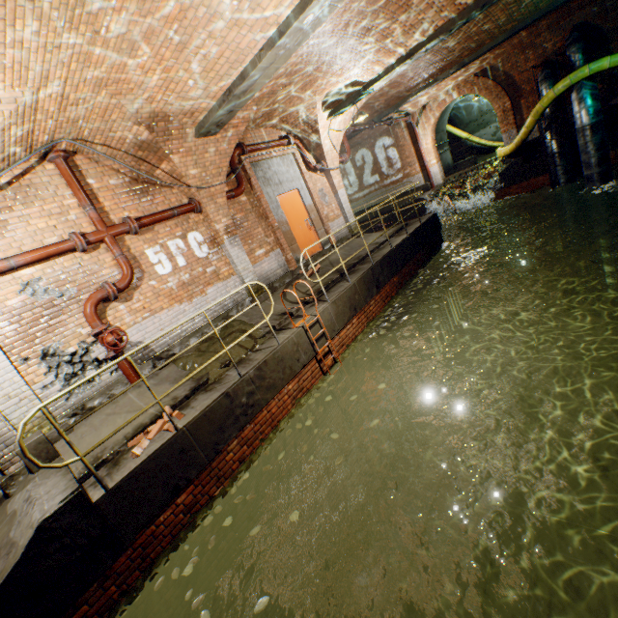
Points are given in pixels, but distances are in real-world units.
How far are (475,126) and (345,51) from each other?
22.0m

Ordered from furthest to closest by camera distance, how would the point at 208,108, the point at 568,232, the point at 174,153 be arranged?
the point at 568,232 > the point at 174,153 > the point at 208,108

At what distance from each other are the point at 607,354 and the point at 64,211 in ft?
45.9

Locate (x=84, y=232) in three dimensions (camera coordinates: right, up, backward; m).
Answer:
(-4.23, 1.45, -5.82)

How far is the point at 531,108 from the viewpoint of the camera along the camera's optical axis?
1403cm

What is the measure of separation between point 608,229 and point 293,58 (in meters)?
11.7

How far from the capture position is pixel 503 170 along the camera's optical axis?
13.8 meters

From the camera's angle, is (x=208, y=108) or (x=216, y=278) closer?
(x=208, y=108)

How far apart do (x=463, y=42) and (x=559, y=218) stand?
7733 millimetres

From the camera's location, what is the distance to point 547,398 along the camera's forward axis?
857 cm

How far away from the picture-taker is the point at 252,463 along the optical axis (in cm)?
500

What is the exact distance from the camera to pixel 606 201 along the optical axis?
10289 millimetres

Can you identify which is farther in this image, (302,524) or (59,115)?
(302,524)

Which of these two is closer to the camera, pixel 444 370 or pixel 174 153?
pixel 174 153

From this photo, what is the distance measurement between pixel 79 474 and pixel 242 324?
366 centimetres

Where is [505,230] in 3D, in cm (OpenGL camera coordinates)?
(952, 381, -1497)

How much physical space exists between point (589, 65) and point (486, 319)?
907cm

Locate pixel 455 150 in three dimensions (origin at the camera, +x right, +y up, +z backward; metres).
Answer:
(13.49, 14.65, -28.50)

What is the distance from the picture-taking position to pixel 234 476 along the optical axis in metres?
4.92

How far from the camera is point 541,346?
10.5 meters

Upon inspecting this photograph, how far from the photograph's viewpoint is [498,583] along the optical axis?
18.1 feet

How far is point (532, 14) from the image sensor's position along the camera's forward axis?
31.1 feet

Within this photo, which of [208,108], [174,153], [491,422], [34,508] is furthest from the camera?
[491,422]
